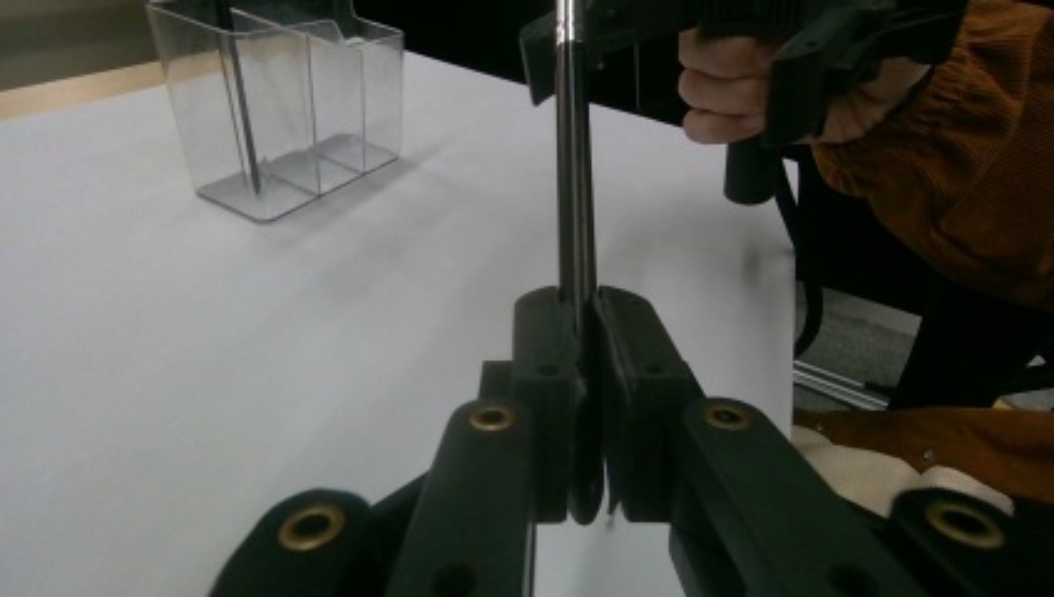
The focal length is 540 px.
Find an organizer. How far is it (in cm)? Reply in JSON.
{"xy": [284, 75], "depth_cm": 27.0}
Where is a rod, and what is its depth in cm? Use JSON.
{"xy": [572, 103], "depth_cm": 11.1}
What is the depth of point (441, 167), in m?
0.390
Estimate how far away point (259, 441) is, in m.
0.195
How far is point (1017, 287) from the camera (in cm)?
30.0
